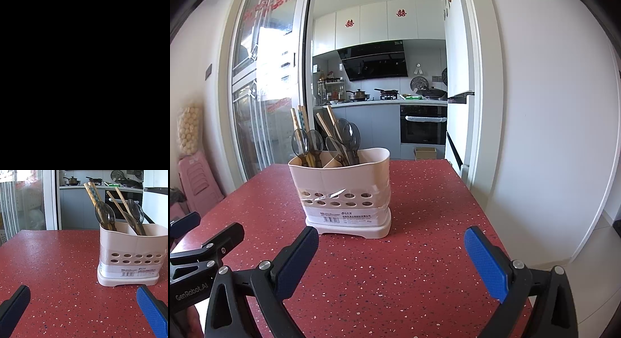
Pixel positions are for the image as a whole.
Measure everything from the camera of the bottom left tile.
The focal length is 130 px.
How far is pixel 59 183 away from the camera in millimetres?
2290

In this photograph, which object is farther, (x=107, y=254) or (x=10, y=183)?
(x=10, y=183)

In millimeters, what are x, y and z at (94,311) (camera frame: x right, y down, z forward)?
(20, 108, 226)

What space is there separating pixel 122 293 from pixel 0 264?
375mm

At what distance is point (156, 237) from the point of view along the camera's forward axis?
21.5 cm

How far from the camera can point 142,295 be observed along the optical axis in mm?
98

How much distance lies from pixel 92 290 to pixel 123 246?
0.386 ft

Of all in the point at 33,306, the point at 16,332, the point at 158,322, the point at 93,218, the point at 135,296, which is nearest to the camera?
the point at 158,322

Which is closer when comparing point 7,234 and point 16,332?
point 16,332

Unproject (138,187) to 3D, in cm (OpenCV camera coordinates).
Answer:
(87.2, -105.5, 171.8)

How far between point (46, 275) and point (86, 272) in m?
0.106

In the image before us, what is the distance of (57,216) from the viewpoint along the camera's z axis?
0.655 m

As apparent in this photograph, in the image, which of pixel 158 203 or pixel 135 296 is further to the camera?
pixel 158 203

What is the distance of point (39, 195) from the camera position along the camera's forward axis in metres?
0.636

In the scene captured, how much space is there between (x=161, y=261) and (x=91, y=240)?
0.312 metres

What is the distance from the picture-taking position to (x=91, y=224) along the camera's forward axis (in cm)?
209.7

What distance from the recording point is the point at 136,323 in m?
0.194

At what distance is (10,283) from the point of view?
28.6cm

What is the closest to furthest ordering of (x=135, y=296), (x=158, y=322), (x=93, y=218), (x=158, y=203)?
(x=158, y=322) → (x=135, y=296) → (x=158, y=203) → (x=93, y=218)

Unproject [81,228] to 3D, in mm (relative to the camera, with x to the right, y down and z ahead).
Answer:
(-48, -439, 2170)

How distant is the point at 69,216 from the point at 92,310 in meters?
2.040

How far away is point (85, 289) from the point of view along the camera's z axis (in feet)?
0.913

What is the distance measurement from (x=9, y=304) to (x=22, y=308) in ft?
0.048
